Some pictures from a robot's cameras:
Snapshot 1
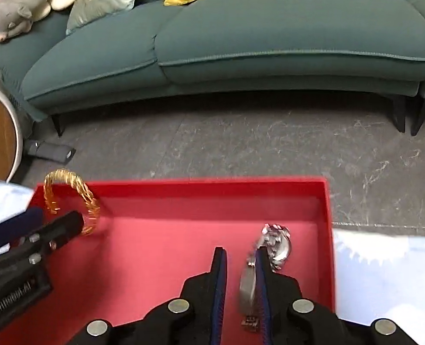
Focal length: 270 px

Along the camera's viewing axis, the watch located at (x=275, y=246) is 6.5 inches out.
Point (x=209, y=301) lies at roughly 3.2 inches from the camera.
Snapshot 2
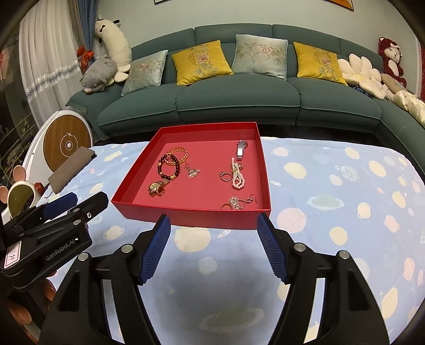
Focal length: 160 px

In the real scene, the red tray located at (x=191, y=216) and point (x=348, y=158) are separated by 14.7 inches, point to point.
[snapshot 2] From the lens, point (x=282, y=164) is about 12.1 inches away.
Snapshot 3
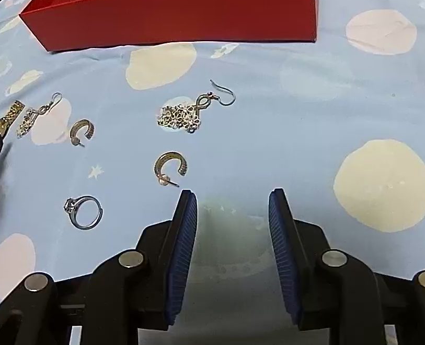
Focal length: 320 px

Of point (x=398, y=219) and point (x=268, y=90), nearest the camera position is point (x=398, y=219).
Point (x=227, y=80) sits 7.3 inches from the camera.
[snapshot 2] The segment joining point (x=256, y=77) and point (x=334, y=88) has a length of 21.1 inches.
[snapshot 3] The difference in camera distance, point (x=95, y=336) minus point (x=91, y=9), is -5.3 inches.
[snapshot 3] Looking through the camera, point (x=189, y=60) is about 7.9 inches away.
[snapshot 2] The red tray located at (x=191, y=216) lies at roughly 8.3 inches from the camera.
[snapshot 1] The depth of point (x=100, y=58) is 27.9 inches.
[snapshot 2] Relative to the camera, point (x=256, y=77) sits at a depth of 35.5 inches.
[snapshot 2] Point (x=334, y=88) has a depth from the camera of 28.6 inches.
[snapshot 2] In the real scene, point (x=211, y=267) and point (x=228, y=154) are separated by 9.3 inches, point to point.
